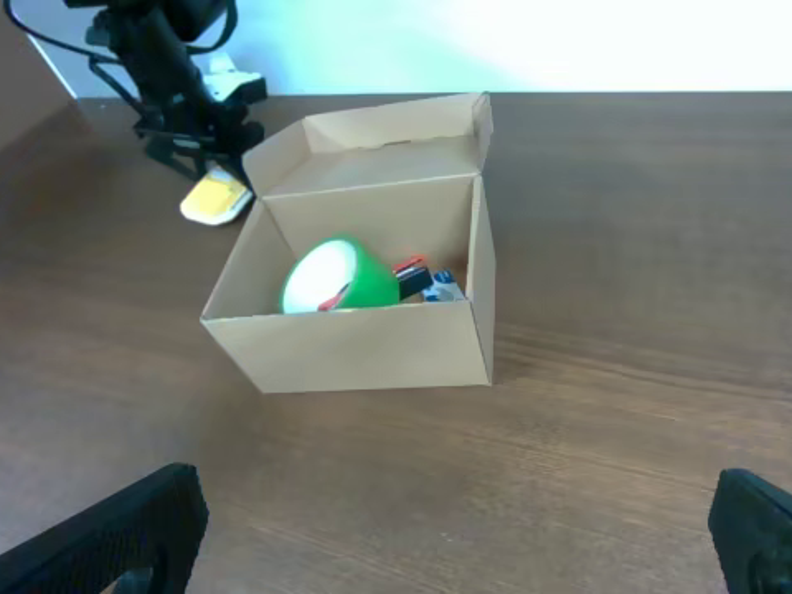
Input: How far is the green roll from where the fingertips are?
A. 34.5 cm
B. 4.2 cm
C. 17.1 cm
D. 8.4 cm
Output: A
